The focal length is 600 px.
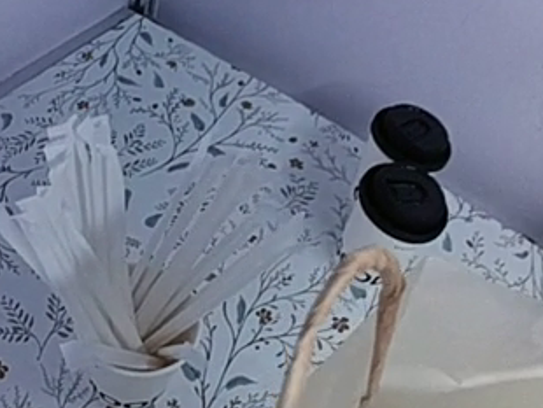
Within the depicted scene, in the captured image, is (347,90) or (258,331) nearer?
(258,331)

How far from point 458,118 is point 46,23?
53.3 centimetres

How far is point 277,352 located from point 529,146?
1.397ft

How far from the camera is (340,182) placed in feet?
2.27

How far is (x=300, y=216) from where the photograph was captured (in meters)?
0.64

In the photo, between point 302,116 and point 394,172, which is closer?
point 394,172

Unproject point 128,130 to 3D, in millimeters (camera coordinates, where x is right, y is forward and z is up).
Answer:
(-160, 651, 81)

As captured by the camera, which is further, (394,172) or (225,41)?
(225,41)

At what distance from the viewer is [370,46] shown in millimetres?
733

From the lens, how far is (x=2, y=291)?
0.49 meters

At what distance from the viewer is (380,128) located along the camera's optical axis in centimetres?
59.3

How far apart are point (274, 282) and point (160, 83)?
0.30 meters

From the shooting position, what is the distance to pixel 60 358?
0.47 meters

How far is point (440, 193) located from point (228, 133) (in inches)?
10.46

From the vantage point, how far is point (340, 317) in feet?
1.87

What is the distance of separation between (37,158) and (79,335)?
28.7 centimetres

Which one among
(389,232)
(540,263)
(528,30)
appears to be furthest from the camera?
(540,263)

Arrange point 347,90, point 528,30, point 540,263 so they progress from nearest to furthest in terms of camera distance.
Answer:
point 528,30
point 540,263
point 347,90

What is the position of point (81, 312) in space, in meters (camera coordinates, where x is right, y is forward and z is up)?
(-0.117, 0.353, -0.068)

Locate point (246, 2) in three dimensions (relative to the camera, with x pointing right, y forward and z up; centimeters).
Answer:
(-3.4, 77.8, 27.3)

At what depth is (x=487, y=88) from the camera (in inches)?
27.31

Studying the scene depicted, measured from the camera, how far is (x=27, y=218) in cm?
28.6

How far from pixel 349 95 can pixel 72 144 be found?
529mm
